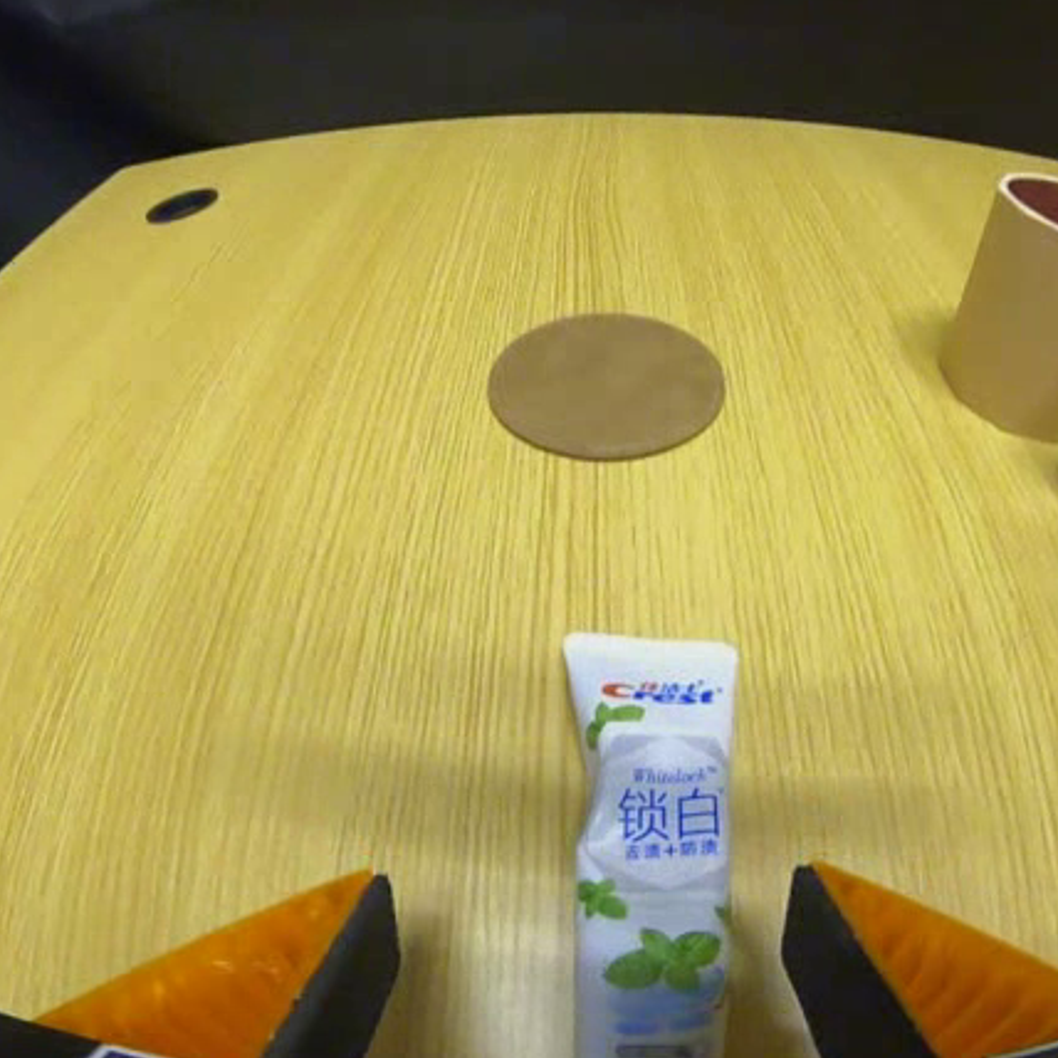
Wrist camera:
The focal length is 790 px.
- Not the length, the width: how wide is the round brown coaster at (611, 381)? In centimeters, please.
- The width of the round brown coaster at (611, 381) is 7.9cm.
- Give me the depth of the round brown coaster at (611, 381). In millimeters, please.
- The distance between the lens and the round brown coaster at (611, 381) is 258mm.
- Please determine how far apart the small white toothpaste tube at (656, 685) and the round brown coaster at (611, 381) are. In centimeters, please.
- The distance separating the small white toothpaste tube at (656, 685) and the round brown coaster at (611, 381) is roughly 12.7cm.
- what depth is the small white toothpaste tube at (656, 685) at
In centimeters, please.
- From where the picture was taken, the small white toothpaste tube at (656, 685) is about 18.6cm away.
